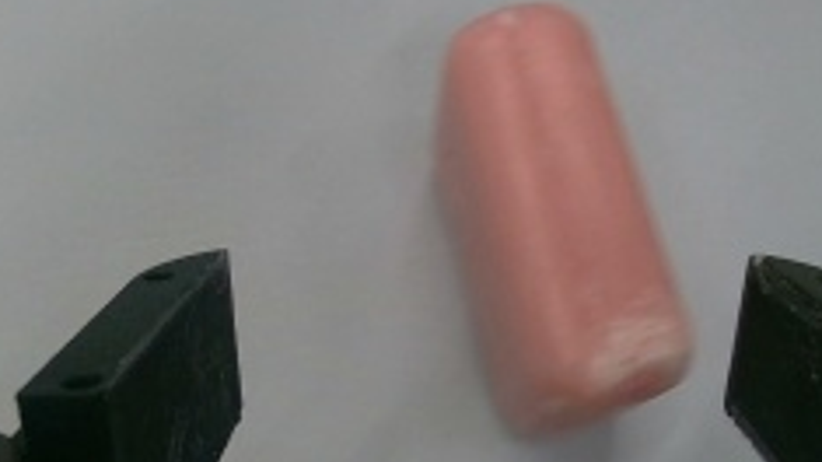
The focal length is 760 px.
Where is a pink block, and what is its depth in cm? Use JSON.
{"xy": [554, 218], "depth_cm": 13.1}
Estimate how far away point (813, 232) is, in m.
0.190
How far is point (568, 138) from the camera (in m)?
0.135
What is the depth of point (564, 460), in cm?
17.2
